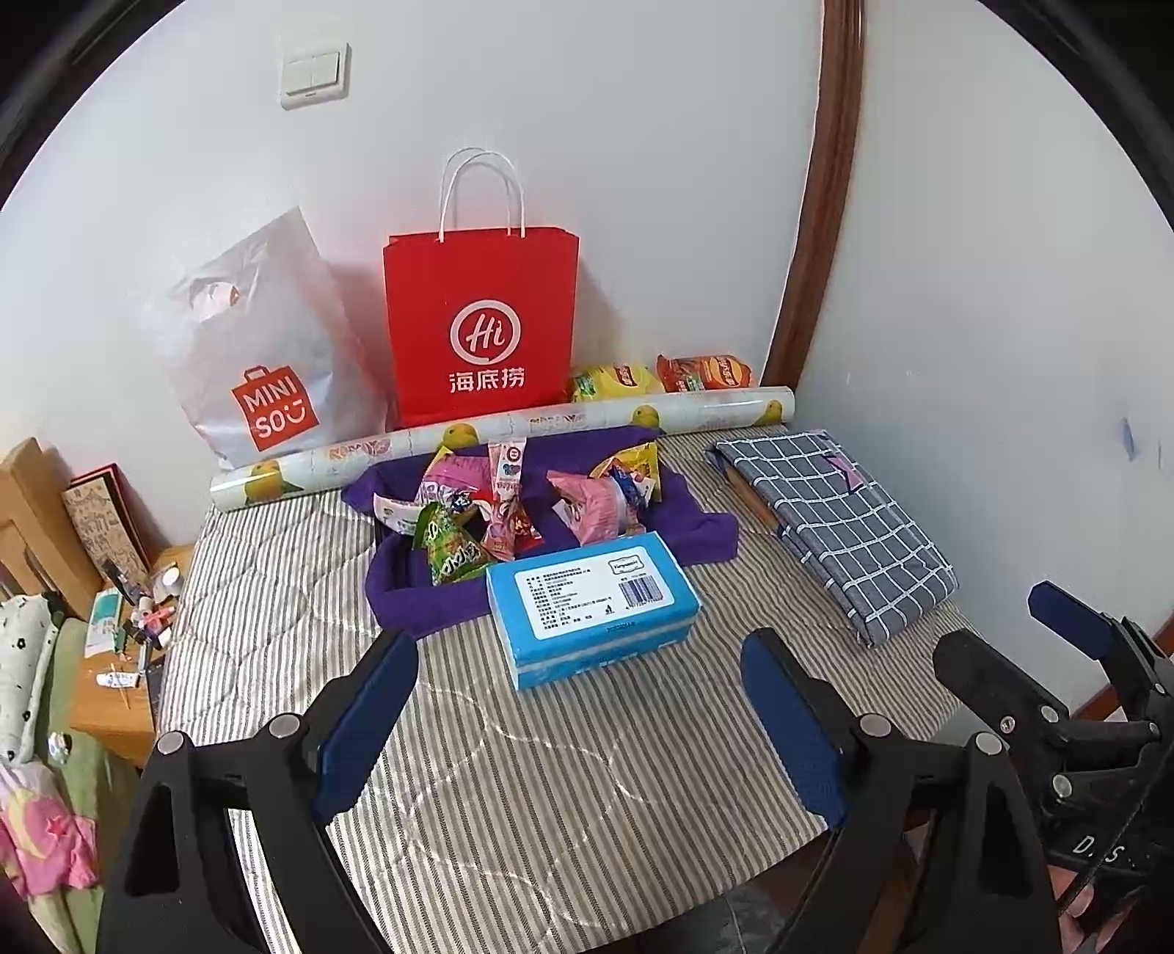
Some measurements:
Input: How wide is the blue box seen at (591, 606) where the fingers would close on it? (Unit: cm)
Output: 9.8
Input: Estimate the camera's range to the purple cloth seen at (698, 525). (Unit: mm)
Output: 454
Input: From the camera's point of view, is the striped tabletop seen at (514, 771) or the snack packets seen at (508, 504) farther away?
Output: snack packets
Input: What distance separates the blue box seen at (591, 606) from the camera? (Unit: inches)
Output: 13.3
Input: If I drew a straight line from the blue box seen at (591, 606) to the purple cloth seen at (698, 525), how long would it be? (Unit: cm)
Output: 17.2
